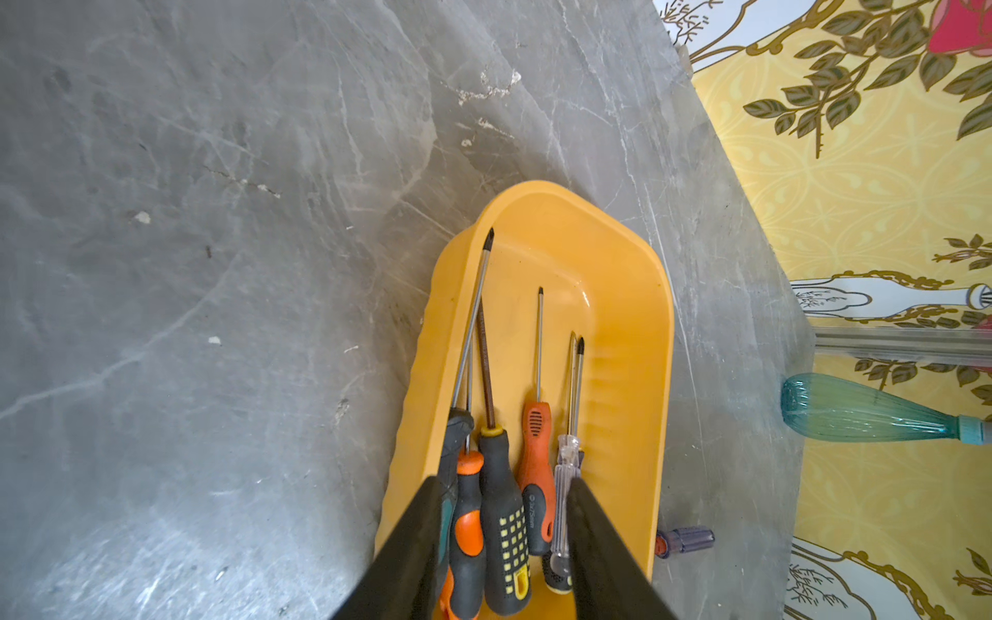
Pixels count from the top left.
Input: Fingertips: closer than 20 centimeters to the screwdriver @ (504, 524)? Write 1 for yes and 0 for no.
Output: 1
